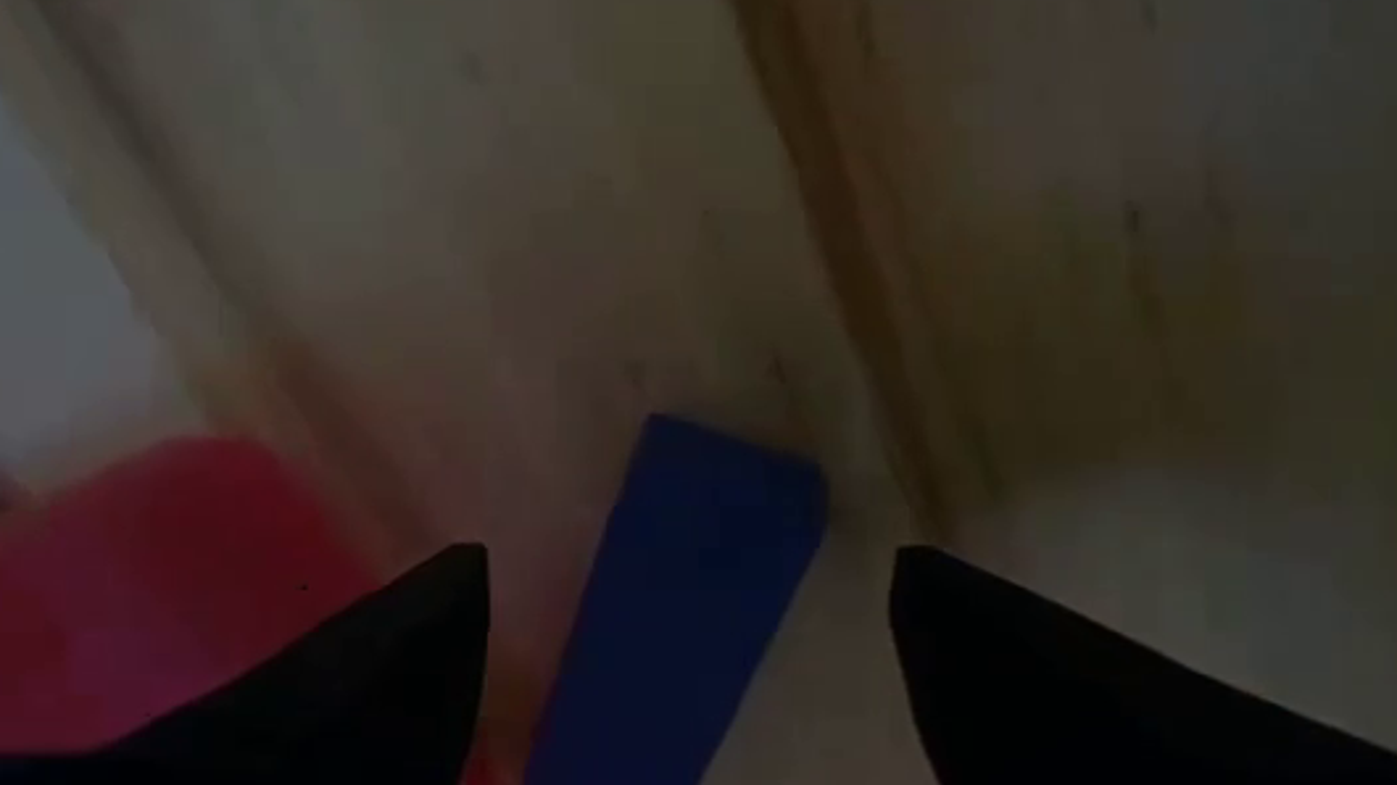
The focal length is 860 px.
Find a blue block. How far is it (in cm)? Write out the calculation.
Pixel: (676, 636)
Endpoints: (574, 625), (747, 689)
Size in pixels = √((747 - 574)² + (689 - 625)²) = 184 px
Actual size ≈ 2.7 cm
Distance from the camera = focal length × actual size / size in pixels = 860 × 2.7 / 184 = 12.6 cm
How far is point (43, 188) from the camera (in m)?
0.123
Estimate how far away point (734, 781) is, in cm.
14.2
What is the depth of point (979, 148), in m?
0.096
